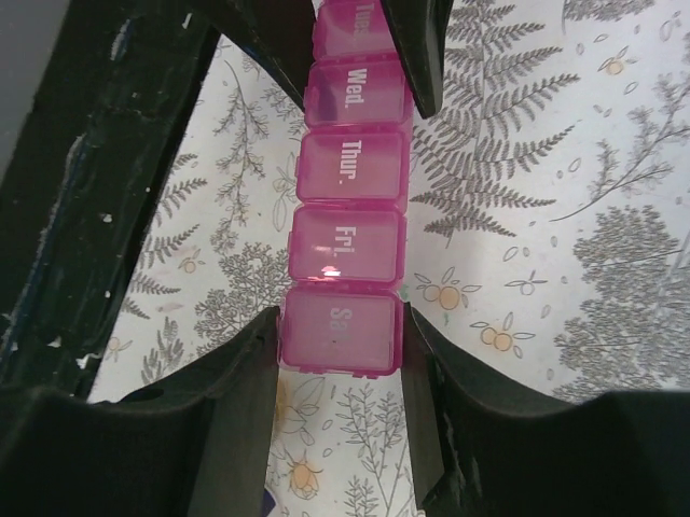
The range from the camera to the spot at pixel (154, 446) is 5 centimetres.
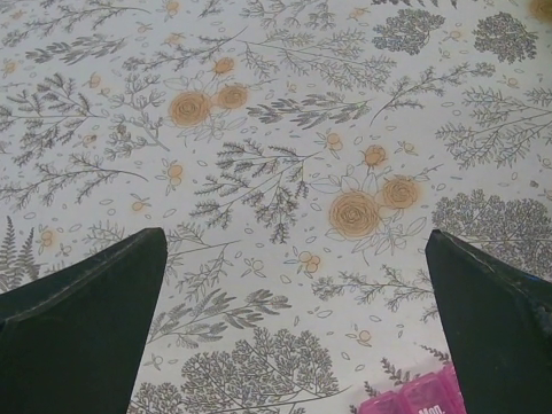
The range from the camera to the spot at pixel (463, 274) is 12 centimetres.
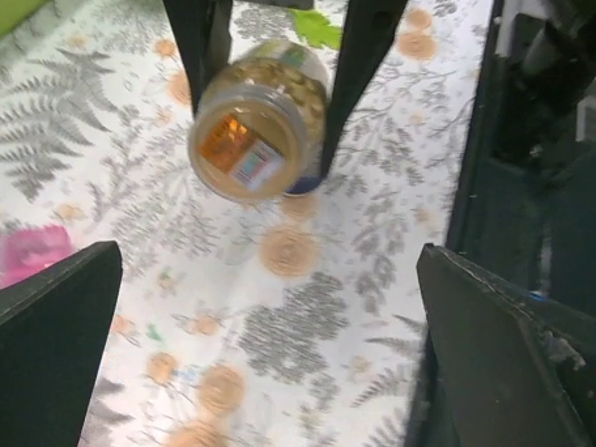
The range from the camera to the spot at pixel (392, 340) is 35 centimetres.
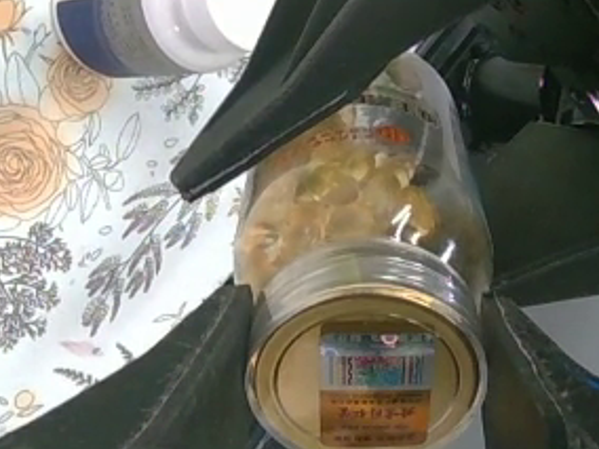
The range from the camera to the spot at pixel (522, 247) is 17 centimetres.
